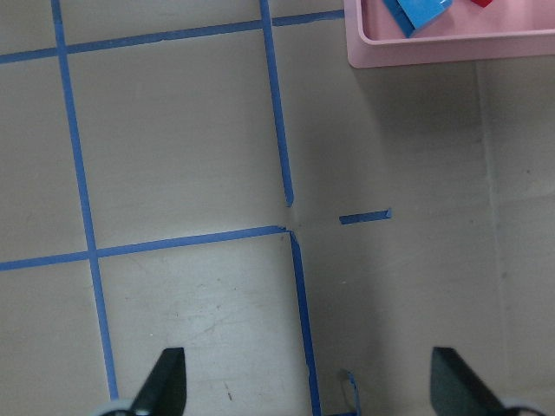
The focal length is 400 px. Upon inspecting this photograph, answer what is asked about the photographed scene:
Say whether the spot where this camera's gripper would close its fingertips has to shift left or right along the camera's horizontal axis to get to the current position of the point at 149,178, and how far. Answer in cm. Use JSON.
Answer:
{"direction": "left", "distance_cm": 16.7}

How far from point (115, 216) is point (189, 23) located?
242mm

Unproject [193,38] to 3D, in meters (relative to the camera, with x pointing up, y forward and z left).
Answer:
(0.200, 0.469, 0.100)

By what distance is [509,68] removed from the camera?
0.474 m

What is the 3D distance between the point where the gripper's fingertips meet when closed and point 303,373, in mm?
357

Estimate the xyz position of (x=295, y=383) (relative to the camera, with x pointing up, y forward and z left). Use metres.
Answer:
(-0.211, 0.488, -0.019)

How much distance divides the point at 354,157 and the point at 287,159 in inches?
3.12

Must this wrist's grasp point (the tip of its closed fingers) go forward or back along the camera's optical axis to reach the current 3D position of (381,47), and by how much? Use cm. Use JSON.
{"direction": "forward", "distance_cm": 22.7}

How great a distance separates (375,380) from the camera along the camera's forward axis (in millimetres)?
489

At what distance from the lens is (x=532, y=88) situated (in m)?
0.475

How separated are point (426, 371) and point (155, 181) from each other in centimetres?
39.8

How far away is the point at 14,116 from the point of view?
1.546ft

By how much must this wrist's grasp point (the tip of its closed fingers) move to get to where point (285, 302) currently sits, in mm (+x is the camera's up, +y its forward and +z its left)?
(-55, 324, 5)

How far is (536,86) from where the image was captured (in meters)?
0.475

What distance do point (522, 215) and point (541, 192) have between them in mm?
35

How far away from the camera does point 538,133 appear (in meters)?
0.477

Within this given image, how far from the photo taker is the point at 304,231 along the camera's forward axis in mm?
480

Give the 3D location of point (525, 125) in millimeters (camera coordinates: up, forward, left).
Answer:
(100, 477, -292)

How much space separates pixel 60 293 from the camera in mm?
481

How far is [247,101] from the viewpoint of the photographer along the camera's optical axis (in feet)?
1.552

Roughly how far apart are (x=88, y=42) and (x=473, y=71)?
0.453m

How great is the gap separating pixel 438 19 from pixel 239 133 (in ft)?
0.874
